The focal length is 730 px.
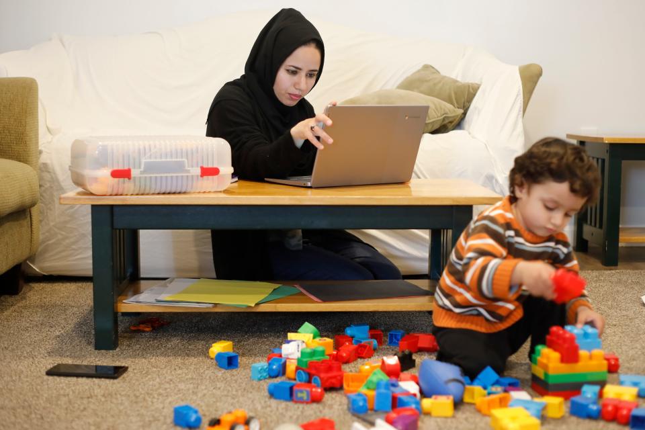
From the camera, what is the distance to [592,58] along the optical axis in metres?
3.16

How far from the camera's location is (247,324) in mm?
1863

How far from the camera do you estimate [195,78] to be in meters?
2.84

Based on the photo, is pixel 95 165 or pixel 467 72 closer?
pixel 95 165

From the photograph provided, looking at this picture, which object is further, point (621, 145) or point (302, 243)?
point (621, 145)

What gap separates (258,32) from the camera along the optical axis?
2.91 meters

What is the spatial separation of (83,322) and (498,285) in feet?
3.61

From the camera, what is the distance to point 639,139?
258 cm

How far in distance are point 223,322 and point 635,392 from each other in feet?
3.27

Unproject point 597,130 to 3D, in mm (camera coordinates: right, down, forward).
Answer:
(1195, -369, 3182)

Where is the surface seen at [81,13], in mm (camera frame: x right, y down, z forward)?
(-994, -833, 3021)

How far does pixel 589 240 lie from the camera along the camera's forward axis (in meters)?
2.88

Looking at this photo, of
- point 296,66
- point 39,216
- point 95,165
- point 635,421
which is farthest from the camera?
point 39,216

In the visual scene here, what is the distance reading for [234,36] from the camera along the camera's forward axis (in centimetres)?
293

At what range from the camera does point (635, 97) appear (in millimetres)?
3182

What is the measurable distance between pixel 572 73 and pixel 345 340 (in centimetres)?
203

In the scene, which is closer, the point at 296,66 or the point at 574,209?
the point at 574,209

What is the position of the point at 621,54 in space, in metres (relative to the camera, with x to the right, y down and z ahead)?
(1.29, -0.70, 3.16)

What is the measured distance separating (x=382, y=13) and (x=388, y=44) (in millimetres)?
194

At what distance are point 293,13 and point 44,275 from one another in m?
1.21

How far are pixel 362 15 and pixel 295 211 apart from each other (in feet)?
5.74

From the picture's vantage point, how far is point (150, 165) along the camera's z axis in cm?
156

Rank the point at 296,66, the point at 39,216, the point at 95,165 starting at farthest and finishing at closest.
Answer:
1. the point at 39,216
2. the point at 296,66
3. the point at 95,165
